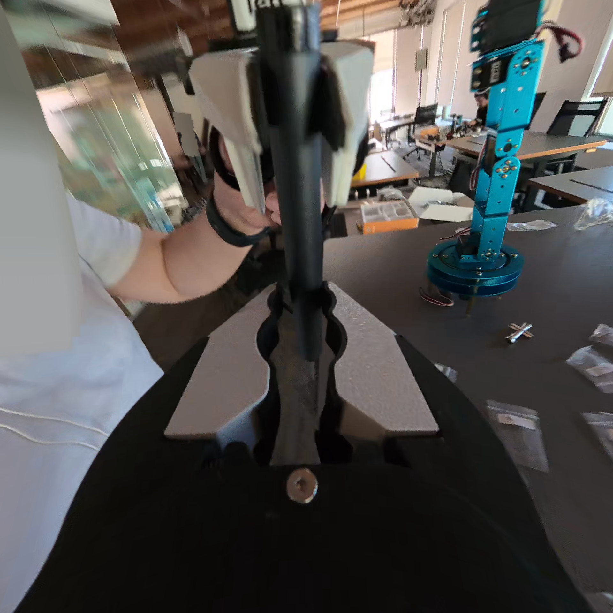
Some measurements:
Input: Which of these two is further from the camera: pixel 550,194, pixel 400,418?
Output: pixel 550,194
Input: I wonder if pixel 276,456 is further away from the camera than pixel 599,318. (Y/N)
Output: N
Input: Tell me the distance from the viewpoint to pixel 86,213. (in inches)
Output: about 11.3 in
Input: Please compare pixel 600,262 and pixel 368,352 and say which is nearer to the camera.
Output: pixel 368,352
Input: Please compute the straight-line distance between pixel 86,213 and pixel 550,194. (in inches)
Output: about 96.6 in
